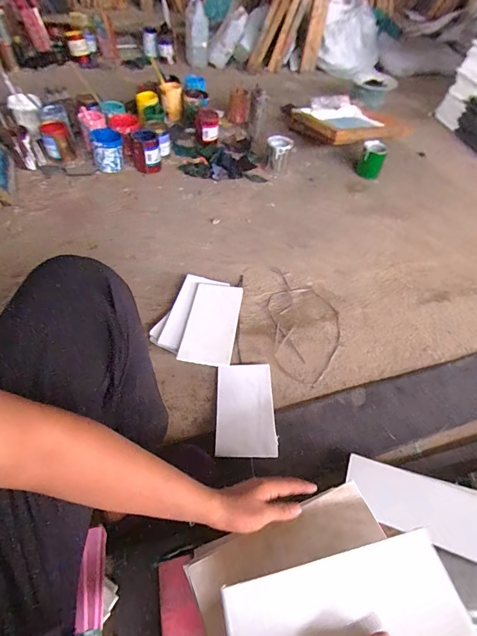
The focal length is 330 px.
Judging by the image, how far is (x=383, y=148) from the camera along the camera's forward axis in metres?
1.400

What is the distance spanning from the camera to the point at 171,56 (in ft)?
6.786

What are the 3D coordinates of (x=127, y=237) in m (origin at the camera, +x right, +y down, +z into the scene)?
(-0.389, -0.282, 1.156)

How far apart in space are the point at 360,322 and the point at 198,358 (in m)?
0.514

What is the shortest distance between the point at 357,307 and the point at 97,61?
2058 millimetres

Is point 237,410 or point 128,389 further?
point 237,410

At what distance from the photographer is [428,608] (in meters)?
0.402

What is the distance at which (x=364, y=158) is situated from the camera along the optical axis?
140.5cm

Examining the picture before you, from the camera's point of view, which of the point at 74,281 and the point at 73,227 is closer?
the point at 74,281

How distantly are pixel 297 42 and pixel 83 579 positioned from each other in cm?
262.4

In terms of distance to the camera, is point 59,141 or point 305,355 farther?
point 59,141

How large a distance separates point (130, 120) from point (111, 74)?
0.972m

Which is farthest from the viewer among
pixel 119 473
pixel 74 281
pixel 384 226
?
pixel 384 226

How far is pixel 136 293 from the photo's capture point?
102.3cm

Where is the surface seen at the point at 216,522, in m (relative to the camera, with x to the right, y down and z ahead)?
(-0.031, 0.282, 0.456)

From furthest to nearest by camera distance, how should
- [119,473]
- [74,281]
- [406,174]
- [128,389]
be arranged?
1. [406,174]
2. [128,389]
3. [74,281]
4. [119,473]

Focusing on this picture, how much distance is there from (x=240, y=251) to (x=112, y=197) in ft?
1.778

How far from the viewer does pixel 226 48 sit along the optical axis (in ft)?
6.274

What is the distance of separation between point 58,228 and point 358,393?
3.741 ft

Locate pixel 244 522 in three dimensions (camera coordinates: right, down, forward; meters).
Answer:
(0.008, 0.283, 0.458)

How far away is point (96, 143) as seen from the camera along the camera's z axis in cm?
128.3

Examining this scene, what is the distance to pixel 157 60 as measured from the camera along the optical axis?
2092 mm

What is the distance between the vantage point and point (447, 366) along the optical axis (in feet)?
3.058
